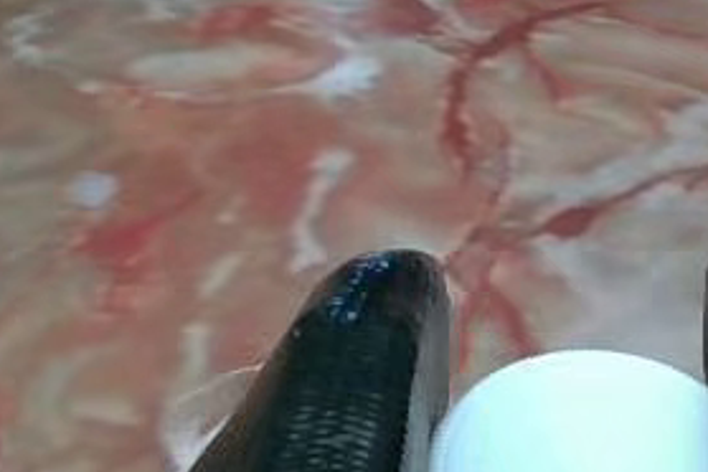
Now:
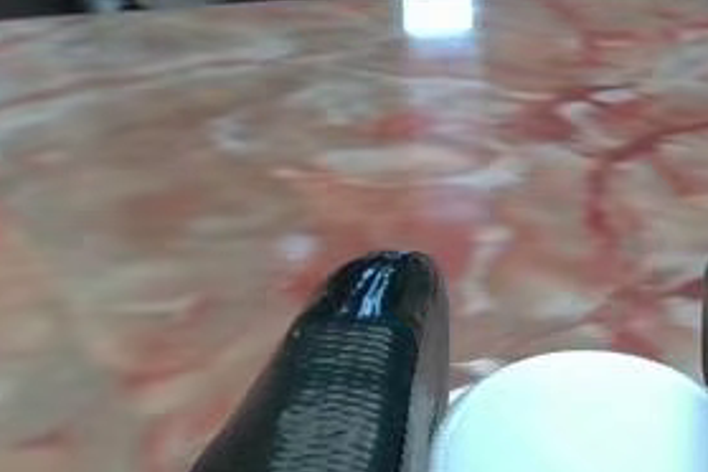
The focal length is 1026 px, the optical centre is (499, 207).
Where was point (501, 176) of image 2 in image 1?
[347, 82]
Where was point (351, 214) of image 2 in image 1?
[166, 140]
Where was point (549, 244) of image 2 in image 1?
[398, 170]
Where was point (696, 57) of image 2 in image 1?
out of view
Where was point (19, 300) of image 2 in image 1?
out of view
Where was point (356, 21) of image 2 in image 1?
out of view
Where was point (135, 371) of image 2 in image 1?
out of view
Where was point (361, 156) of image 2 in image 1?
[184, 61]
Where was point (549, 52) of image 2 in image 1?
out of view
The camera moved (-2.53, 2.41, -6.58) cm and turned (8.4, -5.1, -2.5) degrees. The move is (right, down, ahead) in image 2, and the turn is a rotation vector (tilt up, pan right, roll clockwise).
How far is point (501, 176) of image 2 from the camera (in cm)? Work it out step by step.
Match in image 1: (347, 82)
Lens distortion: small
Corrected for the turn = (347, 82) rotated by (-8.4, 5.1, 2.5) degrees = (442, 229)
Disparity in x = 442 - 501 = -59 px
Pixels from centre = 442 - 499 = -57 px
Depth = (focal length * move right - pixels from centre * move ahead) / disparity = (1026 * (-2.53) - (-57) * (-6.58)) / (-59) = (-2595.78 - 375.06) / (-59) = -2970.84 / (-59) = 50.4 cm
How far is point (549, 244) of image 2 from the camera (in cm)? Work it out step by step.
Match in image 1: (398, 170)
Lens distortion: small
Corrected for the turn = (398, 170) rotated by (-8.4, 5.1, 2.5) degrees = (488, 318)
Disparity in y = 318 - 244 = 74 px
Pixels from centre = 318 - 207 = 111 px
Depth = (focal length * move down - pixels from centre * move ahead) / disparity = (1026 * 2.41 - 111 * (-6.58)) / 74 = (2472.66 - (-730.38)) / 74 = 3203.04 / 74 = 43.3 cm
